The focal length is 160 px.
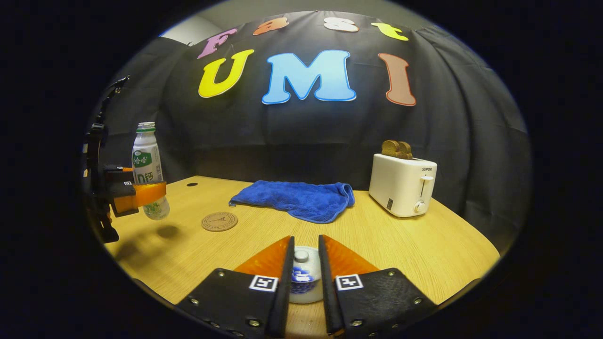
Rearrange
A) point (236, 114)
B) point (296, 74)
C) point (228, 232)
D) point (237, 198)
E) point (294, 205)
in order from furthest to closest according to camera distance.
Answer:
point (236, 114)
point (296, 74)
point (237, 198)
point (294, 205)
point (228, 232)

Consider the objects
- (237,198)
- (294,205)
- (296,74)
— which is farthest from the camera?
(296,74)

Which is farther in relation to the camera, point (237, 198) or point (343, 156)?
point (343, 156)

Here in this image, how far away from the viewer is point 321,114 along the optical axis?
20.51 inches

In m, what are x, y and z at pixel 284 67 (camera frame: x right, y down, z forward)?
(-0.079, -0.513, 0.485)

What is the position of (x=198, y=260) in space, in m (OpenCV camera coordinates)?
(-0.172, 0.162, 0.161)

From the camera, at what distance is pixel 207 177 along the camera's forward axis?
0.700 metres

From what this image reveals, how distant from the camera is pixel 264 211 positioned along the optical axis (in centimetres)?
39.0

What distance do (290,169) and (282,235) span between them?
35.7 centimetres

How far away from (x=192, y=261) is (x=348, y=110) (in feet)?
2.160

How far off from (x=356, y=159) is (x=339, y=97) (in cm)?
28.2

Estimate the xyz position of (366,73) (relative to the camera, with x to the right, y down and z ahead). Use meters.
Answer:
(0.260, -0.467, 0.445)

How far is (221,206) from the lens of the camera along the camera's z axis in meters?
0.392

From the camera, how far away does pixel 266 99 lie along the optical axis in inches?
20.99

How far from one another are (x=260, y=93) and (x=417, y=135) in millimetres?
695

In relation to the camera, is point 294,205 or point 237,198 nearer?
point 294,205

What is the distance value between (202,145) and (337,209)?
2.294 feet

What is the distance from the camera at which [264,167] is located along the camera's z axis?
0.613 meters

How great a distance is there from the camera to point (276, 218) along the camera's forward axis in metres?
0.352

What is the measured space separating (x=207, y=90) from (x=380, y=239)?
930 millimetres

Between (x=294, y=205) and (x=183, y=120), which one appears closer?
(x=294, y=205)

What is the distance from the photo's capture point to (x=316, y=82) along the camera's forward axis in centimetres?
48.6

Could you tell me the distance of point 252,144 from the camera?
1.948 feet
